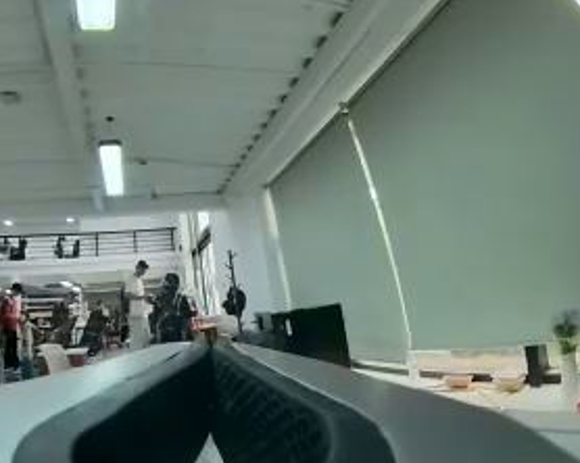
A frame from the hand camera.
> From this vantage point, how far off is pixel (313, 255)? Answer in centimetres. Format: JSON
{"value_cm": 323.3}
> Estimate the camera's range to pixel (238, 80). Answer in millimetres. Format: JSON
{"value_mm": 2362}
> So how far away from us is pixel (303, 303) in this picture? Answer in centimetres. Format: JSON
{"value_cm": 349.7}
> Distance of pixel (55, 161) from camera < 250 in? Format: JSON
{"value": true}
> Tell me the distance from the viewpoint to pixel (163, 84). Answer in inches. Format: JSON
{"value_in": 84.3}
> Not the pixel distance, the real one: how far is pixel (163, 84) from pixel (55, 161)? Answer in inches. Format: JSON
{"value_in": 64.4}
